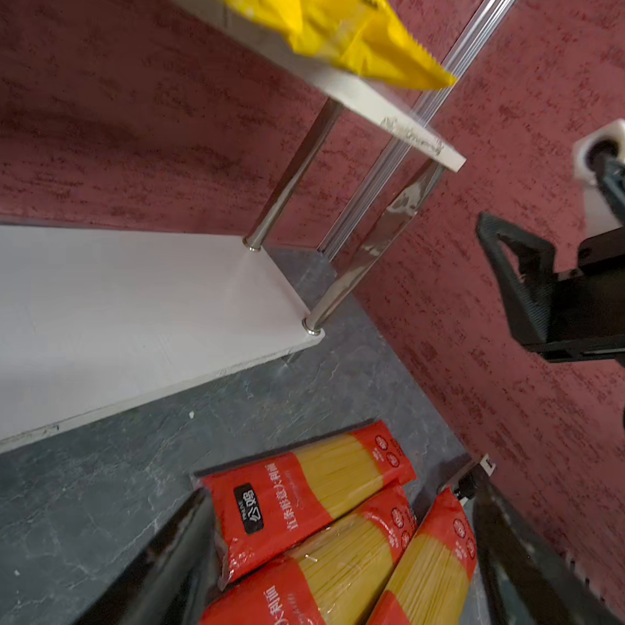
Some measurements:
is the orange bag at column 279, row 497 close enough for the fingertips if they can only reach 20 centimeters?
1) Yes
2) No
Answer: 2
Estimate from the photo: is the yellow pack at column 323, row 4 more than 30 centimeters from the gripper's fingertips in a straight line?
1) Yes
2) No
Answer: 2
